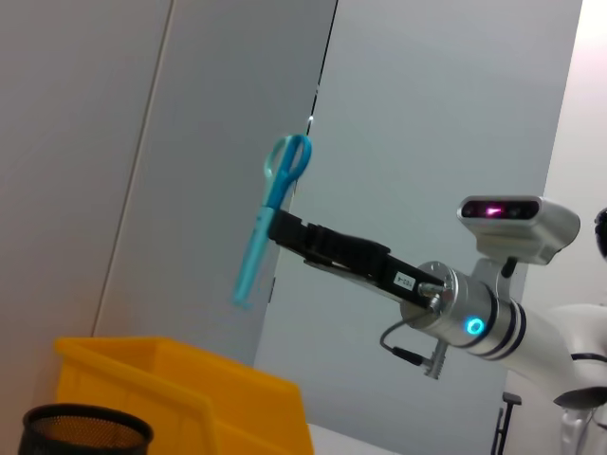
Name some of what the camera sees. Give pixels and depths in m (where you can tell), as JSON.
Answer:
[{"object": "trash can", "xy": [171, 378]}, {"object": "pen holder", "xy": [85, 431], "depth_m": 0.417}, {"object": "scissors", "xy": [269, 209]}]

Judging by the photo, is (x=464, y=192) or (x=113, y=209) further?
(x=464, y=192)

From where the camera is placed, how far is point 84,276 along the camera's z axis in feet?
1.859

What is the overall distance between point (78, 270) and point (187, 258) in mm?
176

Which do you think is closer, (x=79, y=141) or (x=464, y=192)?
(x=79, y=141)

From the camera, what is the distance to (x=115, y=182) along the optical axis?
58.0 centimetres

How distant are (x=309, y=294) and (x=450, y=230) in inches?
9.82

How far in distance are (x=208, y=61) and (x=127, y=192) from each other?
196 millimetres

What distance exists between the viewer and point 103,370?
0.499 metres

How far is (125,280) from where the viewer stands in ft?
2.040

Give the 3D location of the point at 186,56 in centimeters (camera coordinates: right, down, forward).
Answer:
(-12.3, -19.3, 64.7)

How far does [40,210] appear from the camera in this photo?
0.505 m

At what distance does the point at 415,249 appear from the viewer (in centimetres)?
92.9

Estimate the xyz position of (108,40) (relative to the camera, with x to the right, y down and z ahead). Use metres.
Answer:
(-0.174, -0.176, 0.540)

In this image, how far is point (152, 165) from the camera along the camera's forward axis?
2.057ft

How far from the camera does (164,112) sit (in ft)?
2.065

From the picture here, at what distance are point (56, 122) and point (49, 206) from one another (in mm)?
73

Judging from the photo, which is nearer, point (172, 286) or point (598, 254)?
point (172, 286)
